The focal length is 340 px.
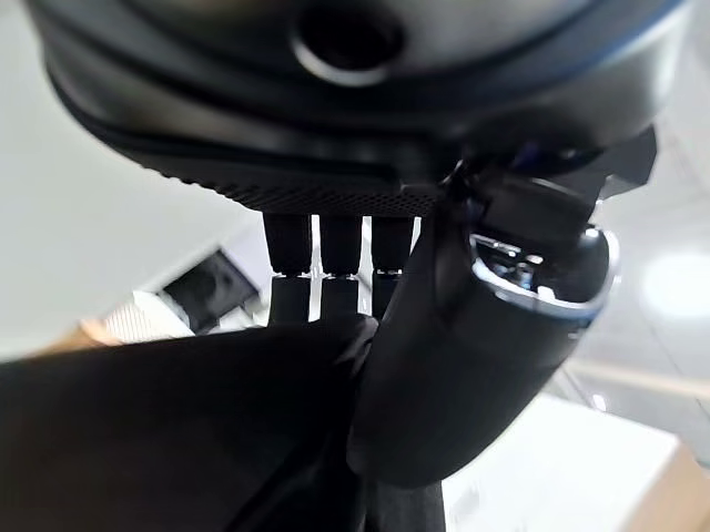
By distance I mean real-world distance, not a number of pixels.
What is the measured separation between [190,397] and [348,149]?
0.065 meters

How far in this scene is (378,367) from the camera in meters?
0.067

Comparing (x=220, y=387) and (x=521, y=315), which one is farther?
(x=220, y=387)

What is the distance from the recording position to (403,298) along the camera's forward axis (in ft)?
0.208

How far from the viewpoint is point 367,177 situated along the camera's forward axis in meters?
0.062

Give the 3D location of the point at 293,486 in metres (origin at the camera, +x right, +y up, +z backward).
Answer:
(-0.016, -0.043, -0.069)

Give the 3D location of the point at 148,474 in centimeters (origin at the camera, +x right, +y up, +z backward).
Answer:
(-4.5, -4.0, -6.8)

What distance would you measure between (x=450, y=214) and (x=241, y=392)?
61 mm

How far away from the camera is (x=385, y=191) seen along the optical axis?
0.068 meters

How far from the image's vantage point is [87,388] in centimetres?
11.2

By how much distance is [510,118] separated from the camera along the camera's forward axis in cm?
5.0

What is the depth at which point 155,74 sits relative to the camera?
0.049 m

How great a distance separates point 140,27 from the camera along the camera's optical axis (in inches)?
1.77

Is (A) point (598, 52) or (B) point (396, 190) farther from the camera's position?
(B) point (396, 190)

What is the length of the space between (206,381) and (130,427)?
17 millimetres

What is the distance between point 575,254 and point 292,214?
0.287ft

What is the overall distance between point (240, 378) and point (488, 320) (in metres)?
0.059

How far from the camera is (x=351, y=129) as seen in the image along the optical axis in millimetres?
54

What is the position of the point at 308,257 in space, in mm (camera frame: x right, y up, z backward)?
(-27, 9, -146)

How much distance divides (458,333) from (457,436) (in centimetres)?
2.3

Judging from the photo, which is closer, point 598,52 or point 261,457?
point 598,52
